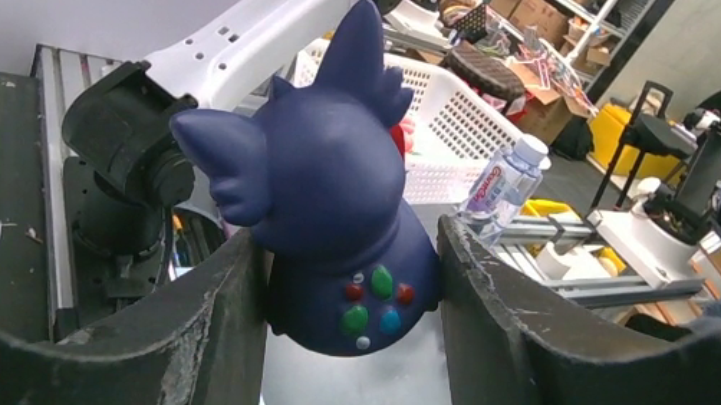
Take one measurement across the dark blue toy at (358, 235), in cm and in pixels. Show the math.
Real size: about 6.3 cm
Edges: (278, 77), (407, 331)
Size in the image = sqrt((407 - 278)^2 + (331 - 77)^2) = 285 px
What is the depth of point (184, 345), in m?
0.070
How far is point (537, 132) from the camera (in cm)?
362.9
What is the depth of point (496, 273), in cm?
9.9
